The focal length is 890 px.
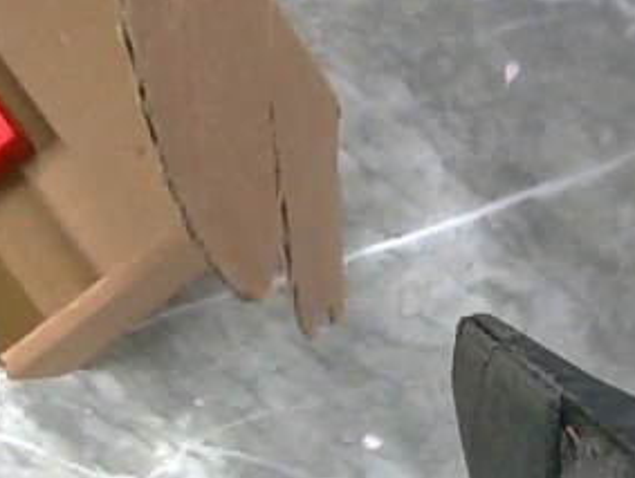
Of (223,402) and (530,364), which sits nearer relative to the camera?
(530,364)

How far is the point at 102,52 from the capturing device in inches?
9.82

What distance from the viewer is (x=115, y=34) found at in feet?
0.82

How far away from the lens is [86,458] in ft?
0.79

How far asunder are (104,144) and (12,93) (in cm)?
3.2

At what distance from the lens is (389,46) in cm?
24.9

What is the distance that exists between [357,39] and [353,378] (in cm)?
9.4

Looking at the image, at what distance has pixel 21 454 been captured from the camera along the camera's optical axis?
0.24m

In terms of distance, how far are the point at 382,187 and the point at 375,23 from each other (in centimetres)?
4.7

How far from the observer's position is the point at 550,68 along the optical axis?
0.25m

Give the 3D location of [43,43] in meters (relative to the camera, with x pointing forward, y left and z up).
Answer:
(0.250, 0.080, 0.057)

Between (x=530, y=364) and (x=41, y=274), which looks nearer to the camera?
(x=530, y=364)

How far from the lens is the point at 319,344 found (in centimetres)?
24.2

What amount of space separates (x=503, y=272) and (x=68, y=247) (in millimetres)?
120

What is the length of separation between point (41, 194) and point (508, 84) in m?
0.13

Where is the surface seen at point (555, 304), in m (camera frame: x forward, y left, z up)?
(0.241, -0.063, -0.017)

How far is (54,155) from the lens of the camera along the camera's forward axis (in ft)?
0.81

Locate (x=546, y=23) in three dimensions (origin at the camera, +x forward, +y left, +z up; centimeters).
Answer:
(24.8, -6.3, 6.0)

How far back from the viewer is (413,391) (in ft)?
0.79

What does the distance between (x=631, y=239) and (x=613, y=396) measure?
5.76 inches
